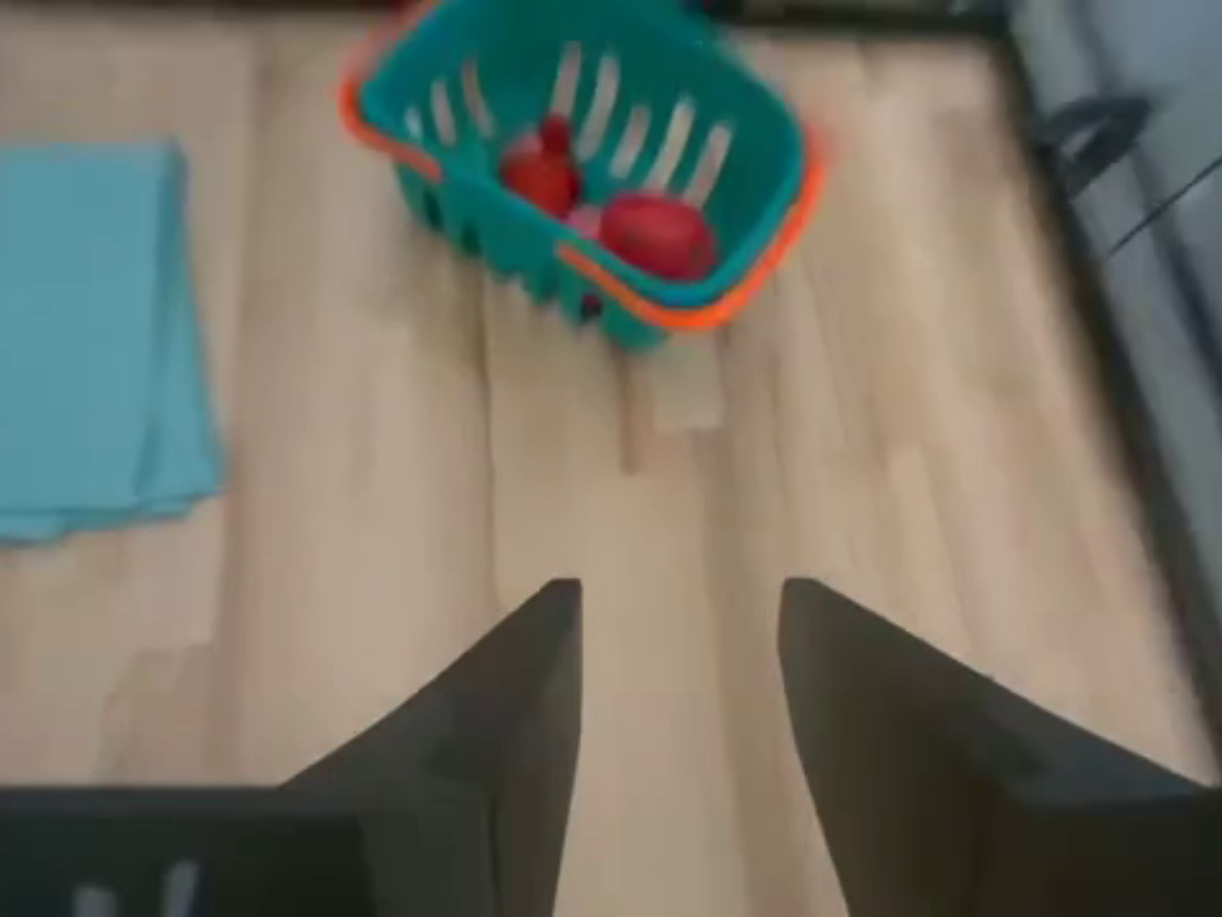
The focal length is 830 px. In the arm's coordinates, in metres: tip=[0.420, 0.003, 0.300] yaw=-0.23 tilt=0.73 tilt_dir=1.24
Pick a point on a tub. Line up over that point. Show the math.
Tub: at (574, 156)
Going straight down, the gripper lands at: (576, 732)
Error right in the picture ≈ -0.011 m
Error up in the picture ≈ 0.334 m
Picture right, in the arm's axes = (cos(yaw), sin(yaw)) = (cos(-0.23), sin(-0.23)) = (0.974, -0.228)
Picture up, in the arm's axes = (-sin(yaw), cos(yaw)) = (0.228, 0.974)
Move = error right × picture right + error up × picture up = -0.011 × (0.974, -0.228) + 0.334 × (0.228, 0.974) = (0.065, 0.328) m
Target = tip + move = (0.420, 0.003) + (0.065, 0.328) = (0.485, 0.331) m
Distance to move = √(0.065² + 0.328²) = 0.334 m
Lined up before moving (within 0.02 m)? 0.334 ≥ 0.02, so no
